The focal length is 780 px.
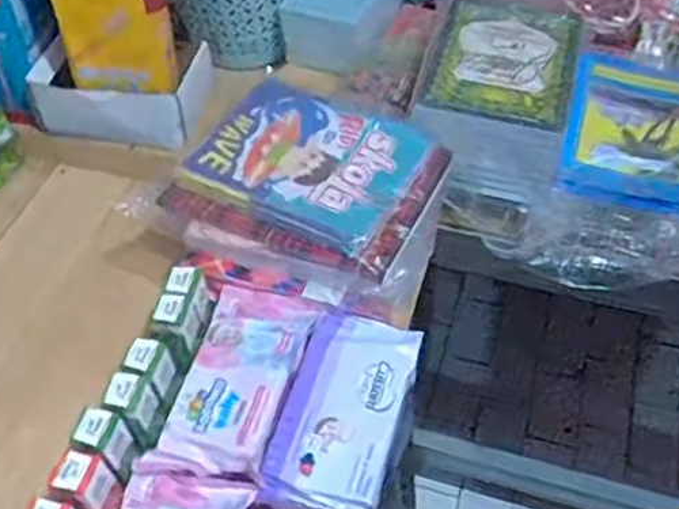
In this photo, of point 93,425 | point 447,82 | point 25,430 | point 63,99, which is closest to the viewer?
point 93,425

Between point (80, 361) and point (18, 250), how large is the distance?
0.180 m

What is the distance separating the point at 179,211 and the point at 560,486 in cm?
90.1

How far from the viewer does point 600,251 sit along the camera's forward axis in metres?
0.817

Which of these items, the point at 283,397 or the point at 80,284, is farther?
the point at 80,284

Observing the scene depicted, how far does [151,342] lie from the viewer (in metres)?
0.677

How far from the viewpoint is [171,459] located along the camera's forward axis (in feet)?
2.117

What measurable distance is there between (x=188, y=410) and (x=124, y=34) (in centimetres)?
43.5

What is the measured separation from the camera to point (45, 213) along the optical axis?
907 millimetres

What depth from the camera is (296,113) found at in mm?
809

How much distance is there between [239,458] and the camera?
2.075 feet

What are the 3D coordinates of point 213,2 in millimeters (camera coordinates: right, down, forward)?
(-152, -306, 941)

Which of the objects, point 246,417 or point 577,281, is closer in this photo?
point 246,417

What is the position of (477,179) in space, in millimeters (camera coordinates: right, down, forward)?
(145, -79, 817)

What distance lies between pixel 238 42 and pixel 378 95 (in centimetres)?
20.9

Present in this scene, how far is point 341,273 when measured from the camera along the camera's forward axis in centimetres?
71.5

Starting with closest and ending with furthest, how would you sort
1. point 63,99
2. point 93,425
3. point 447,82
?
point 93,425 < point 447,82 < point 63,99

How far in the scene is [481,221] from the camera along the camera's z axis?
85.2cm

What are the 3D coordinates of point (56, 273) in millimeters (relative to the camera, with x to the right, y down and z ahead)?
(-303, 20, 846)

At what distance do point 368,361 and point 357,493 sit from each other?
0.114 meters

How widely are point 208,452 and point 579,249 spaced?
1.428 feet

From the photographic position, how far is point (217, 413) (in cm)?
66.0
